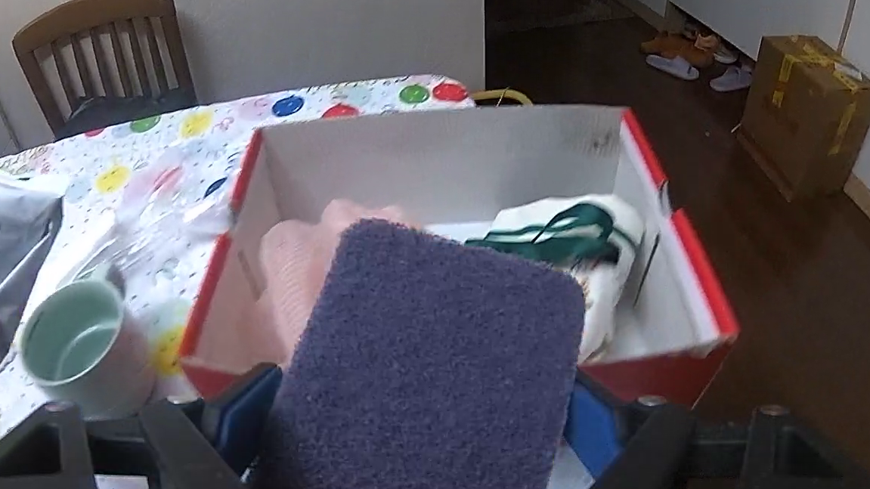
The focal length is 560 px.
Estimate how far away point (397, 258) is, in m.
0.14
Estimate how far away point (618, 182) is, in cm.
41.5
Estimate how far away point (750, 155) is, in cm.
166.5
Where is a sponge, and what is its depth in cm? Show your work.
Location: (426, 386)
Edge pixels: (292, 359), (561, 432)
Apparent span = sqrt((561 - 292)**2 + (432 - 359)**2) = 279 px
True span ~ 6.2 cm
Distance = focal length * true span / apparent span = 560 * 6.2 / 279 = 12.4 cm
